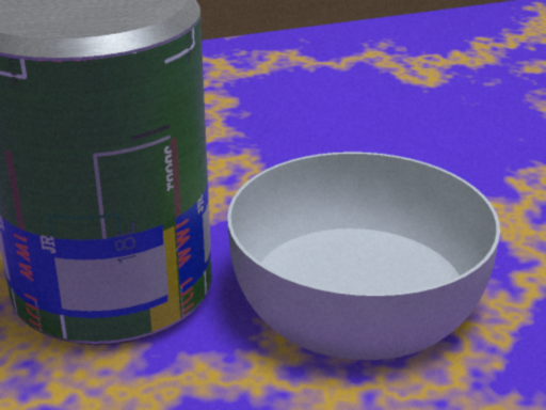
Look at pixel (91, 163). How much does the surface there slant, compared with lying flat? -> About 90 deg
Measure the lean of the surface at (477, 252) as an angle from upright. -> About 16 deg
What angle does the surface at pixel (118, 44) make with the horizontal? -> About 45 deg
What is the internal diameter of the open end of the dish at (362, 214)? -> About 9.3 cm
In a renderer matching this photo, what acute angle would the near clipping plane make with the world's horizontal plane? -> About 59 deg
